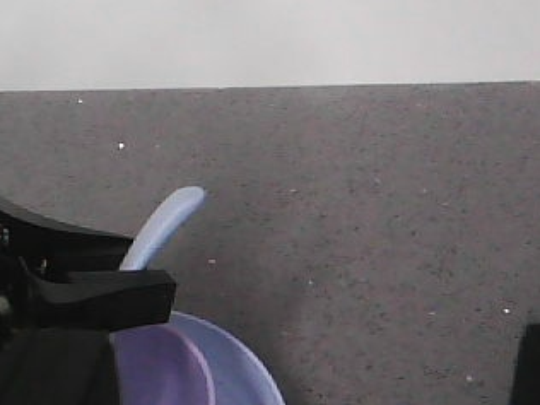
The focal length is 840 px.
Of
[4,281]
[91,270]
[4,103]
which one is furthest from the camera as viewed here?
[4,103]

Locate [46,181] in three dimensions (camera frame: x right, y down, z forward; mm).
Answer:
(-168, -16, 649)

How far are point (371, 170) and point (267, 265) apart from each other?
0.114 meters

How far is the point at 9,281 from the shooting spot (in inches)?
14.12

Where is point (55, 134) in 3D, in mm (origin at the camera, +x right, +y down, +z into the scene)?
(-176, -57, 704)

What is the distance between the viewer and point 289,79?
703 millimetres

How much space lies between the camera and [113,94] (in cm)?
74.1

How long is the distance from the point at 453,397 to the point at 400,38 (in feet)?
1.050

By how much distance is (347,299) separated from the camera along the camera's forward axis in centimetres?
49.7

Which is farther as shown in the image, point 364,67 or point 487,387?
point 364,67

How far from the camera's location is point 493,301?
1.566ft

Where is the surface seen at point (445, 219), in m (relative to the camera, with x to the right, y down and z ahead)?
(0.113, 0.011, 0.540)

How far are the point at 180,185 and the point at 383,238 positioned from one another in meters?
0.163

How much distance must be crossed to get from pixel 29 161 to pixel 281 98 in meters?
0.205

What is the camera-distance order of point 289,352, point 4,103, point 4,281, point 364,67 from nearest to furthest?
point 4,281, point 289,352, point 364,67, point 4,103

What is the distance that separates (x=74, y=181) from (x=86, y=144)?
0.050 metres

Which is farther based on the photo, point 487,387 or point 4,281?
point 487,387

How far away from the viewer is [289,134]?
648mm

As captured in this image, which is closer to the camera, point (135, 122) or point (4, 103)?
point (135, 122)

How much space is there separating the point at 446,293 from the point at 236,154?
0.214m

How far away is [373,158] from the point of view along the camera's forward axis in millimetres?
604

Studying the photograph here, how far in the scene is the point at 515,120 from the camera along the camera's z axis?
613 millimetres

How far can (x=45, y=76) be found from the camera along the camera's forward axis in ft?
2.484
